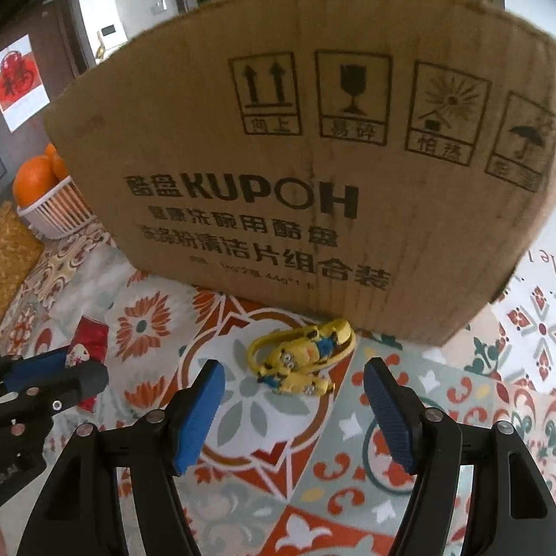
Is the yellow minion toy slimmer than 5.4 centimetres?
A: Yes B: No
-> A
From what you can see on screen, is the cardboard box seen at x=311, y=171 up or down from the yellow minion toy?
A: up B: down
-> A
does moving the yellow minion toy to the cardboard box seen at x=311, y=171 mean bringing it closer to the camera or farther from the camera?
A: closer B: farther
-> A
